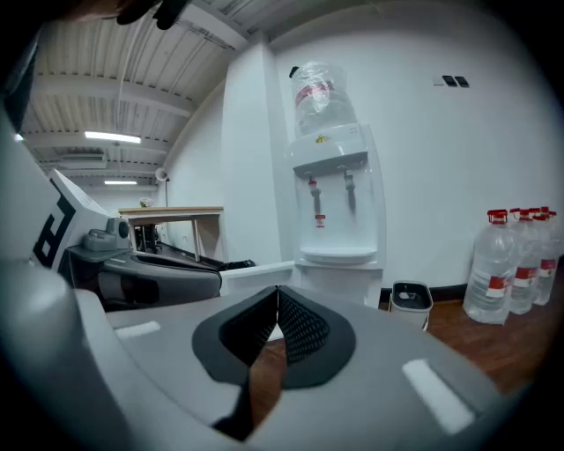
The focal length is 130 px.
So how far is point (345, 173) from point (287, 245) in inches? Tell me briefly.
roughly 20.8 inches

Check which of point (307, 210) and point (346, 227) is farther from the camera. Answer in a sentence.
My answer is point (307, 210).

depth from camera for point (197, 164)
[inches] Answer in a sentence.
It's roughly 67.4 inches from the lens.

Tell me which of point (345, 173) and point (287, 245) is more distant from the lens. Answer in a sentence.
Point (287, 245) is the more distant one.

